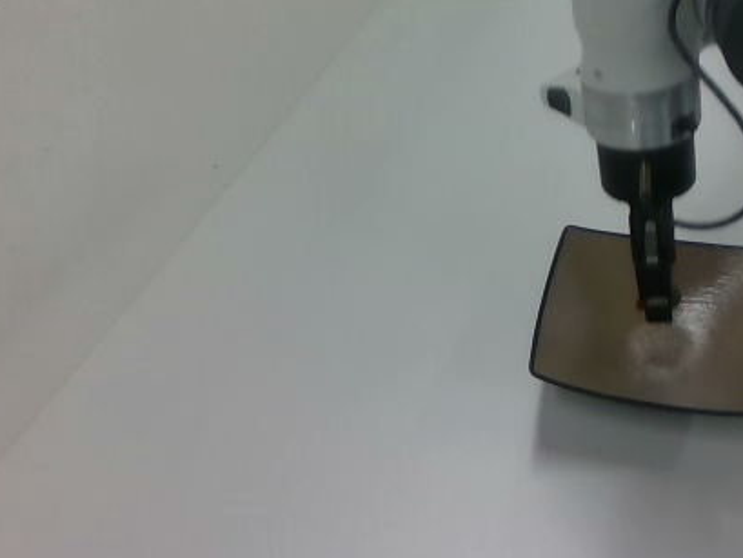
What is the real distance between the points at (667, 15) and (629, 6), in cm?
2.9
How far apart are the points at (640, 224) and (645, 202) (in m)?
0.020
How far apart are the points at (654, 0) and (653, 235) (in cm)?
19.3
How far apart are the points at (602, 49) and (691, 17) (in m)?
0.067
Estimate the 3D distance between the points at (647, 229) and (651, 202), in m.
0.024
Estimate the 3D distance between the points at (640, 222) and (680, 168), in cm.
5.3
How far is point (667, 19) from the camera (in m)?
0.766
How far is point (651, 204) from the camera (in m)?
0.849
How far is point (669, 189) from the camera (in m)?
0.845
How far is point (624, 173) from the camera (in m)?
0.843
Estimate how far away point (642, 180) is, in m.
0.840
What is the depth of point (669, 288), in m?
0.872
